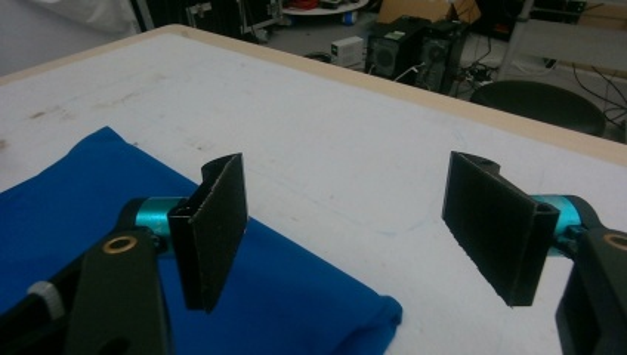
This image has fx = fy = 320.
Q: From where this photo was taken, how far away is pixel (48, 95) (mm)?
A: Somewhere near 444 millimetres.
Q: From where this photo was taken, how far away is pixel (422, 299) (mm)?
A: Somewhere near 208 millimetres.
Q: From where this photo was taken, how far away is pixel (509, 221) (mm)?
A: Somewhere near 76 millimetres.
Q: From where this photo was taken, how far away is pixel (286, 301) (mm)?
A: Somewhere near 202 millimetres.
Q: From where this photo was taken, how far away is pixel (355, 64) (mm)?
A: Somewhere near 2087 millimetres.
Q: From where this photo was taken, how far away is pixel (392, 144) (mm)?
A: Somewhere near 334 millimetres.
